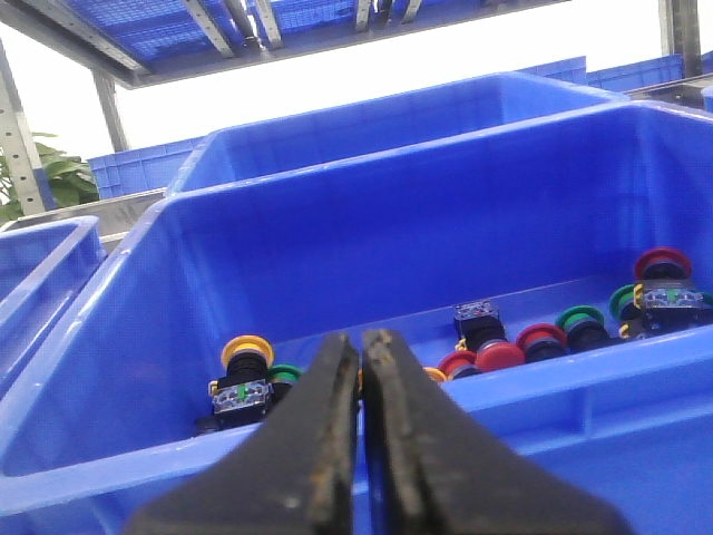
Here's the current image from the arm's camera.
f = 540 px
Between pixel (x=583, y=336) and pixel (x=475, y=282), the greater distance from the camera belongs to pixel (x=475, y=282).
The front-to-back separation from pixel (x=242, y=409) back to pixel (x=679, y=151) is 6.8 cm.
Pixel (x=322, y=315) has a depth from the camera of 51.0 cm.
